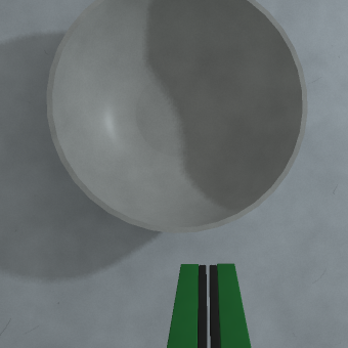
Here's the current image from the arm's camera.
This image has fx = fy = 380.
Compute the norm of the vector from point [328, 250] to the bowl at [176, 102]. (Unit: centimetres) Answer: ~14.7 cm
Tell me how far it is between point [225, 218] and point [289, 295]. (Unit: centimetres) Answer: ~9.3 cm
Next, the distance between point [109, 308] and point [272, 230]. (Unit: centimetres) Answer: ~12.1 cm
